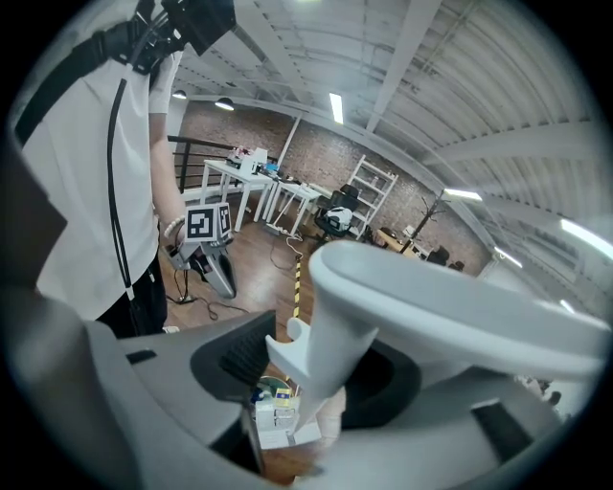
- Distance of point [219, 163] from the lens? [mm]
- ~1729mm.
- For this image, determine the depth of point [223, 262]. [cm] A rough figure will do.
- ~30cm.
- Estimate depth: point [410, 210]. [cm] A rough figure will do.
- ~372cm.
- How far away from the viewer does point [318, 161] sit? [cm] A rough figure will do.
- ~391cm.
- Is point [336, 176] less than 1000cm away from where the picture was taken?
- Yes.
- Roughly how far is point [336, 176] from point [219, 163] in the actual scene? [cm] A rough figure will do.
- ~319cm.
